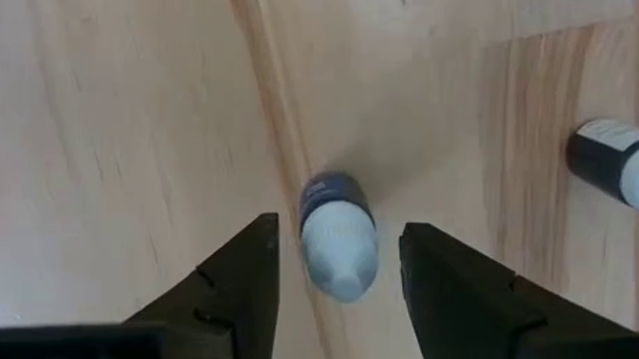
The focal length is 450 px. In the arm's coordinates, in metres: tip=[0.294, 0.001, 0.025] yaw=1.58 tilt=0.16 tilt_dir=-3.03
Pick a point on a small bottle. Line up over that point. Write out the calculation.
Small bottle: pixel (337, 234)
Spot straight below the gripper: (346, 236)
Error right in the picture ≈ -0.003 m
Error up in the picture ≈ 0.005 m
Picture right, in the arm's axes = (cos(yaw), sin(yaw)) = (cos(1.58), sin(1.58)) = (-0.009, 1.000)
Picture up, in the arm's axes = (-sin(yaw), cos(yaw)) = (-1.000, -0.009)
Move = error right × picture right + error up × picture up = -0.003 × (-0.009, 1.000) + 0.005 × (-1.000, -0.009) = (-0.005, -0.003) m
New position = tip + move = (0.294, 0.001) + (-0.005, -0.003) = (0.289, -0.002) m
Distance to move = √((-0.005)² + (-0.003)²) = 0.006 m
Lined up to begin with (within 0.02 m)? 0.006 < 0.02, so yes
